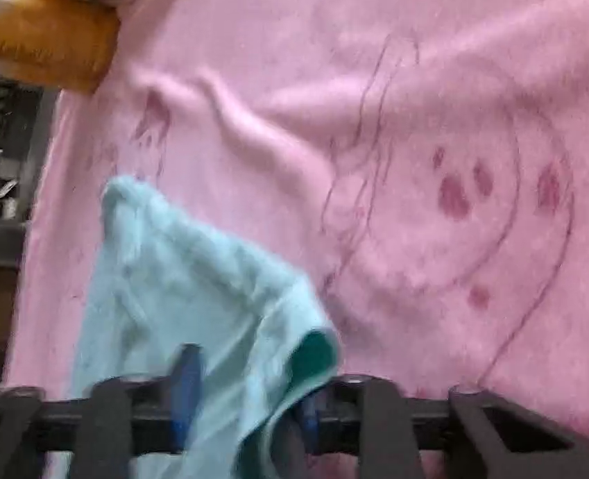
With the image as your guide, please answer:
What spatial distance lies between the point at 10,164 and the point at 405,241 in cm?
242.8

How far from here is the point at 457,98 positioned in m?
0.13

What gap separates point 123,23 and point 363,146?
34.2cm

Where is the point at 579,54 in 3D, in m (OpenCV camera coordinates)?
(0.068, -0.043, 0.104)

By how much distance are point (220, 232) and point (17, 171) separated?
2352mm

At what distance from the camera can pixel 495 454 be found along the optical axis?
0.07m

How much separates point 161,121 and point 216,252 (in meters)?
0.15

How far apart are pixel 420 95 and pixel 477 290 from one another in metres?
0.06

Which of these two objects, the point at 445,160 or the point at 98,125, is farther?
the point at 98,125

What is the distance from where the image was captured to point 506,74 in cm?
12.1

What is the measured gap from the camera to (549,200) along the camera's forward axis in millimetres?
108

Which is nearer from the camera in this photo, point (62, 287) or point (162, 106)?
point (162, 106)

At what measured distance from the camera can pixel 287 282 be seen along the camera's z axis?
163 millimetres

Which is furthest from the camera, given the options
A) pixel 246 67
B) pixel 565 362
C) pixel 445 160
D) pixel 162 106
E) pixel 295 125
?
pixel 162 106

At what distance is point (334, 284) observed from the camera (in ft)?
0.53

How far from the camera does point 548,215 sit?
0.11 meters

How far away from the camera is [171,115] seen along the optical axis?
28.8 cm

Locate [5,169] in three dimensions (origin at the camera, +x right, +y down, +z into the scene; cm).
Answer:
(-133.9, -32.6, 212.6)

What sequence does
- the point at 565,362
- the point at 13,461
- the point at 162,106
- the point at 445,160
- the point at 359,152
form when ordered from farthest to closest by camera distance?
the point at 162,106 → the point at 359,152 → the point at 445,160 → the point at 565,362 → the point at 13,461

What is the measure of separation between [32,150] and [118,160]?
6.888 feet

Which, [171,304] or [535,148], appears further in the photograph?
[171,304]

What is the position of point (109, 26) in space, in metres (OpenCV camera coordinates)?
(-0.163, -0.192, 0.415)

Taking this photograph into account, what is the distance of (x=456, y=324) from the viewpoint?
12.4 cm
